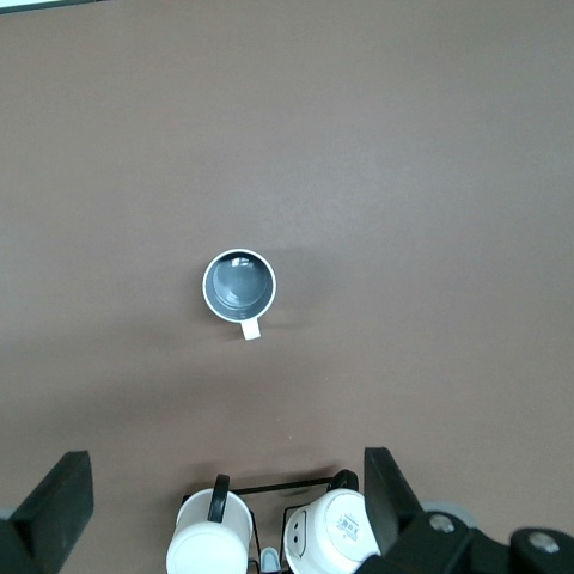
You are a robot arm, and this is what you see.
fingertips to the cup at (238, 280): 17.7 in.
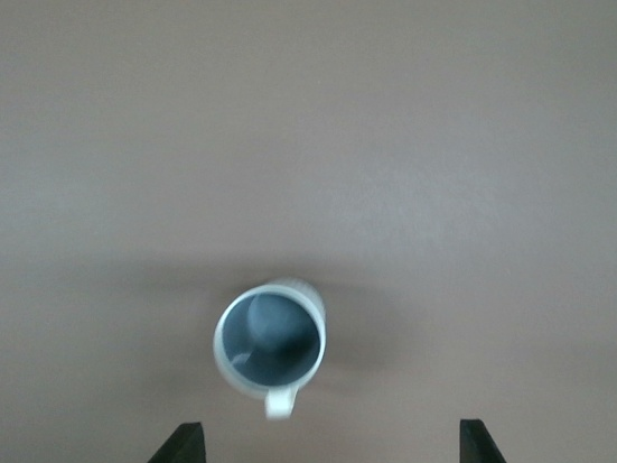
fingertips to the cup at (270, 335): 10.5 in.
